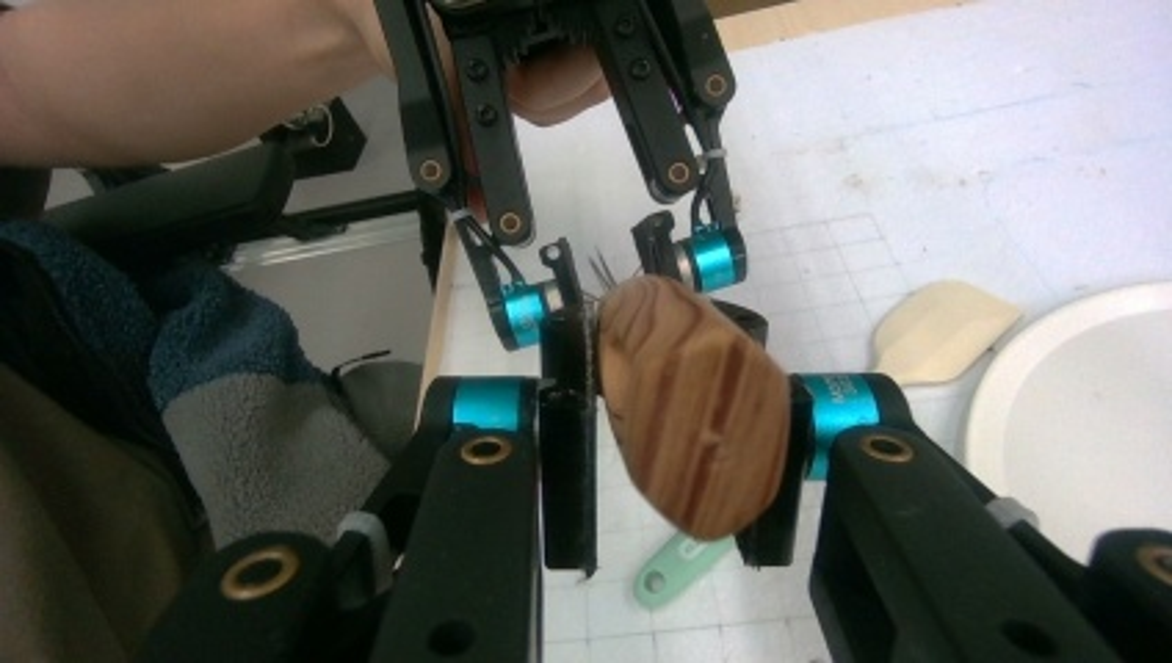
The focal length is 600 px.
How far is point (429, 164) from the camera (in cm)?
14.5
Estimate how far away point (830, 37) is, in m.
0.449
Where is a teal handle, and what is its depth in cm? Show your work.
Location: (686, 559)
Opposite edges: (662, 547), (695, 580)
Apparent span = sqrt((695 - 662)**2 + (580 - 547)**2) = 47 px
Actual span ~ 1.7 cm
Depth = focal length * actual span / apparent span = 600 * 1.7 / 47 = 21.7 cm
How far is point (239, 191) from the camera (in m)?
0.401
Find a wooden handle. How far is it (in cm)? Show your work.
Location: (695, 382)
Opposite edges: (601, 320), (773, 492)
Apparent span = sqrt((773 - 601)**2 + (492 - 320)**2) = 243 px
Actual span ~ 3.2 cm
Depth = focal length * actual span / apparent span = 600 * 3.2 / 243 = 7.9 cm
